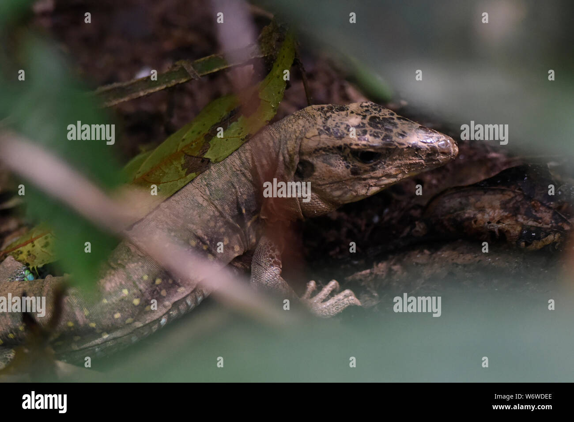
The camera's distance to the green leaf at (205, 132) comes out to 18.0 centimetres.
